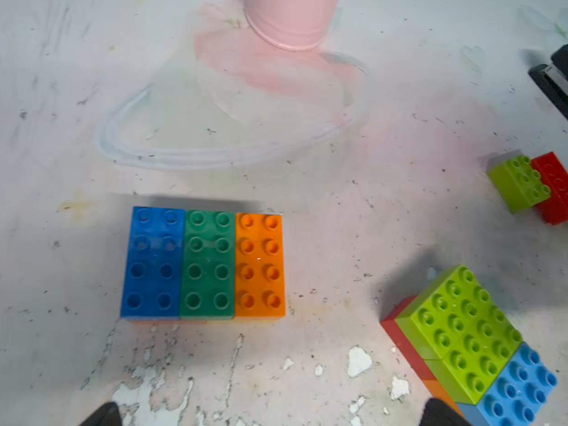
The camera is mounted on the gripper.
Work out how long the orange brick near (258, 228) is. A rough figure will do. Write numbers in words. sixty-three millimetres
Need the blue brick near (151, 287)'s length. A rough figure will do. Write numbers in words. sixty-four millimetres
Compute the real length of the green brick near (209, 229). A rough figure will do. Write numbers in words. sixty-three millimetres
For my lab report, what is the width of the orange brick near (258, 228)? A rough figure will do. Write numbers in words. thirty millimetres
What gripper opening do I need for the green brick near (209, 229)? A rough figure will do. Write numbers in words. thirty-two millimetres
